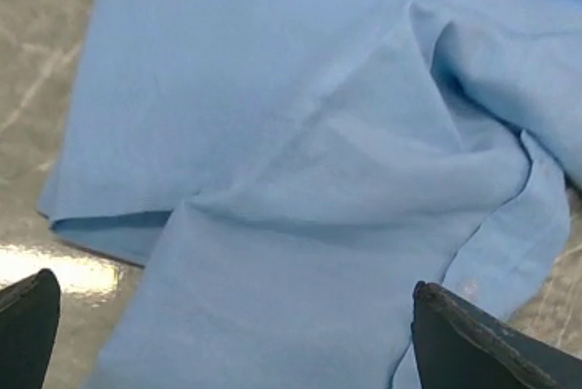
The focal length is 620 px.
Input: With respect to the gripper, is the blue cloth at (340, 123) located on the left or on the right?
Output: right
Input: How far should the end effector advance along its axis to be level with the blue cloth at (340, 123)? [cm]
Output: 12.8
